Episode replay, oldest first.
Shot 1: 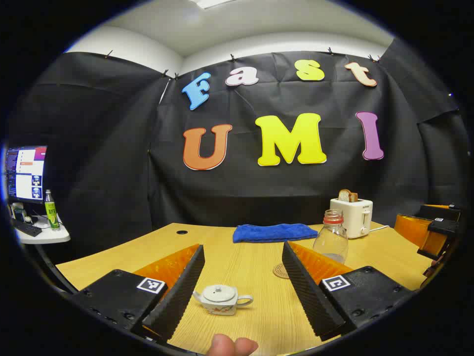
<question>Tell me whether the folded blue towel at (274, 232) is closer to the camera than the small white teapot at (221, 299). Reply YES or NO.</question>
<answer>NO</answer>
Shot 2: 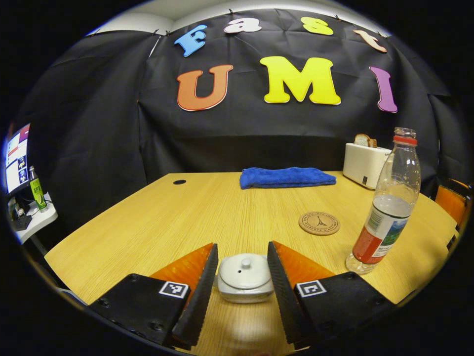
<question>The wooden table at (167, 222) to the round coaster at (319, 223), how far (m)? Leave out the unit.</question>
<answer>0.332</answer>
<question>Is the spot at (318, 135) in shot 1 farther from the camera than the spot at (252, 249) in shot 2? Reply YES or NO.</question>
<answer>YES</answer>
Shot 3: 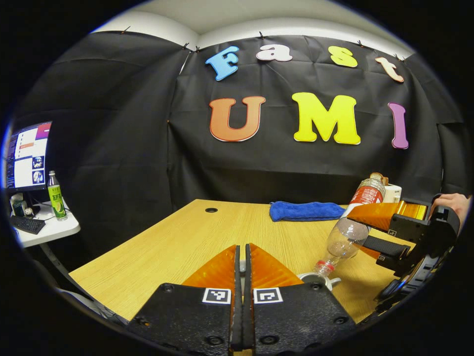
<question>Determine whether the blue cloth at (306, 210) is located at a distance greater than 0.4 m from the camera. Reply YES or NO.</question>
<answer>YES</answer>
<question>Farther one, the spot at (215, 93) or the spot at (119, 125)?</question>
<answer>spot at (215, 93)</answer>
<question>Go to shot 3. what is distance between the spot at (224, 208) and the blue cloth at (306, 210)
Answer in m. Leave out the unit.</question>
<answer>0.345</answer>
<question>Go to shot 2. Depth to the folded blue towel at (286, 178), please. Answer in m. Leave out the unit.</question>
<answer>0.511</answer>
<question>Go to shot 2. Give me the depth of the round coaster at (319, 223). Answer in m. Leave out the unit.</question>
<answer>0.280</answer>
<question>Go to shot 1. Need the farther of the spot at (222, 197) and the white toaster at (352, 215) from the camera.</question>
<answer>spot at (222, 197)</answer>
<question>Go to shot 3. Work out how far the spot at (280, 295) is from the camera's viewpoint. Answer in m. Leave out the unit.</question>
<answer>0.059</answer>
